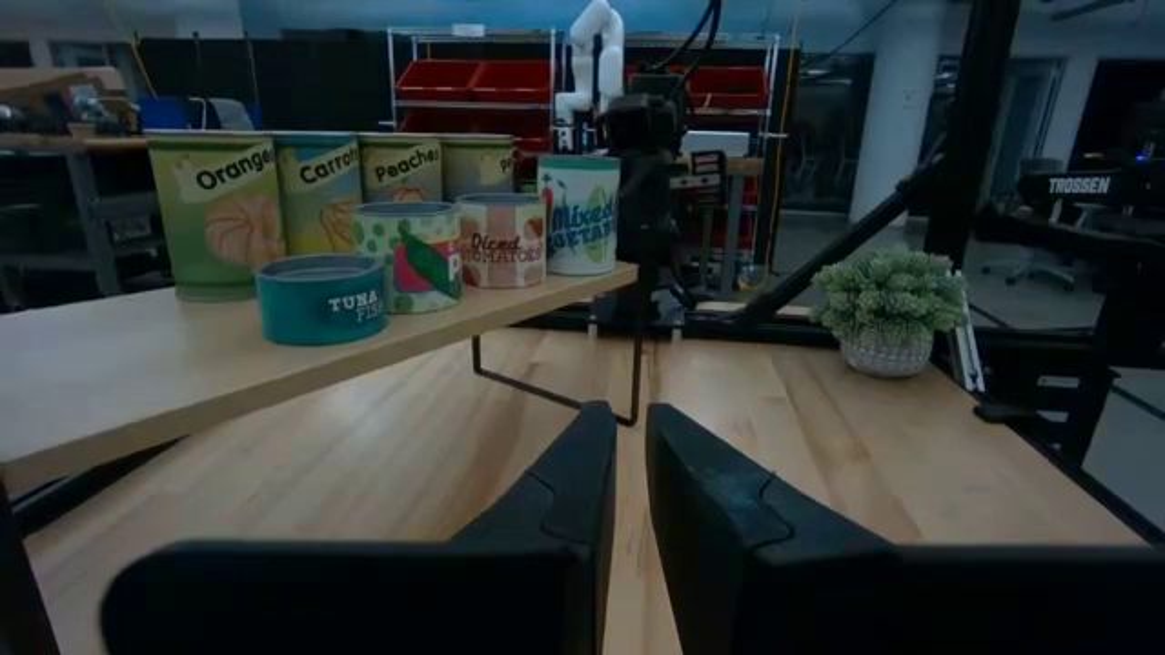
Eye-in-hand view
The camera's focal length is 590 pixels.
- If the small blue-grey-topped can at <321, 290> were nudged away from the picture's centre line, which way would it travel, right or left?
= left
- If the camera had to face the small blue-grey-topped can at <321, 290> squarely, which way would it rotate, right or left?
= left
